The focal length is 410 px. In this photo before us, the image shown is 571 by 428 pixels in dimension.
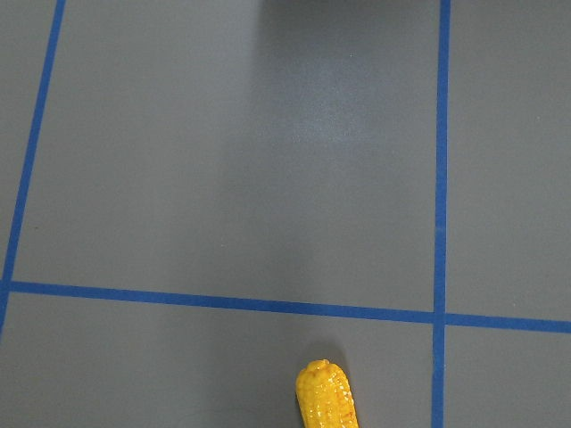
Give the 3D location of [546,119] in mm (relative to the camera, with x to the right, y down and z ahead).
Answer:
(246, -87, 387)

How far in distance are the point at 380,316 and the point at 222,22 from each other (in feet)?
1.082

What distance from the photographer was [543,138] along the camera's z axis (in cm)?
38.4

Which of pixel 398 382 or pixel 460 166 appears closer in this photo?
pixel 398 382

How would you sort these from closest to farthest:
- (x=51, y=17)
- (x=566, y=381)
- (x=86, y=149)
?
(x=566, y=381) → (x=86, y=149) → (x=51, y=17)

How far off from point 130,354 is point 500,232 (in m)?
0.353

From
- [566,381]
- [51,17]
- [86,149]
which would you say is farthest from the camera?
[51,17]

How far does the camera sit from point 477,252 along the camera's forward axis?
370 millimetres

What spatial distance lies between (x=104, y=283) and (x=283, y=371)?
18.4 centimetres

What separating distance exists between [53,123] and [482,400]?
0.478 meters

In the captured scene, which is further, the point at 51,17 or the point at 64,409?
the point at 51,17

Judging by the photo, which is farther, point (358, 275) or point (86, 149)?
point (86, 149)

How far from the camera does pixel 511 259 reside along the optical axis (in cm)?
36.7

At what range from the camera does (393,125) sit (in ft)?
1.293

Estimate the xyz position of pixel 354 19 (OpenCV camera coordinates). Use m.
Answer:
(0.070, -0.195, 0.415)

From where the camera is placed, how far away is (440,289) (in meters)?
0.366

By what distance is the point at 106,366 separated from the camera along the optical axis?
372mm

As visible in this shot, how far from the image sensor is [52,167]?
0.407 m

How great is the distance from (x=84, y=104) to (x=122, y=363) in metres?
0.256

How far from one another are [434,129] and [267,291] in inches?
8.63

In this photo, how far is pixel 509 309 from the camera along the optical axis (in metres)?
0.360

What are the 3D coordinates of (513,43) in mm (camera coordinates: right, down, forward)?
(223, -166, 401)

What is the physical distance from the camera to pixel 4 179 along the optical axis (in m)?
0.408
